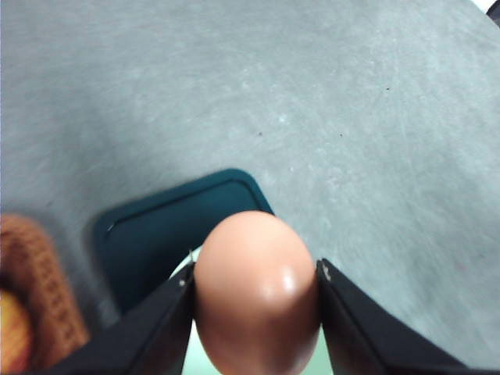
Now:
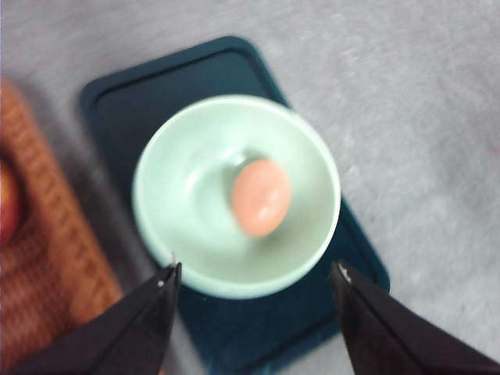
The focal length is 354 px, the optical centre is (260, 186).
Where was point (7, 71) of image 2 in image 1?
[25, 202]
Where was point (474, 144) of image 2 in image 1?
[443, 263]
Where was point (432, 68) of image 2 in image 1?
[401, 194]
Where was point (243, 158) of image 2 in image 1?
hidden
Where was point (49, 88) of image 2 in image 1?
[65, 218]
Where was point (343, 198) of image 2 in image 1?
hidden
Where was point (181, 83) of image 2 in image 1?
[187, 212]
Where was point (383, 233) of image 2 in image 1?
hidden
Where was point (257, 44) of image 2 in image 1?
[254, 174]
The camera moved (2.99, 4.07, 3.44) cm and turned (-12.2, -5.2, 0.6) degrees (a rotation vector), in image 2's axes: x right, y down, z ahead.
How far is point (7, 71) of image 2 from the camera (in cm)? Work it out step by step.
Match in image 1: (25, 202)
Lens distortion: small
Without the rotation = (25, 202) rotated by (12.2, 5.2, -0.6) degrees = (66, 129)
Shift in x = 66 - 7 = 59 px
Pixels from centre = 66 - 260 = -194 px
Depth = (focal length * move right - pixels from centre * move ahead) / shift = (354 * 2.99 - (-194) * 3.44) / 59 = (1058.46 - (-667.36)) / 59 = 1725.82 / 59 = 29.3 cm
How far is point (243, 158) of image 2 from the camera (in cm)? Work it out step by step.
Match in image 1: hidden, so can't triangulate
Estimated depth ≈ 28.5 cm
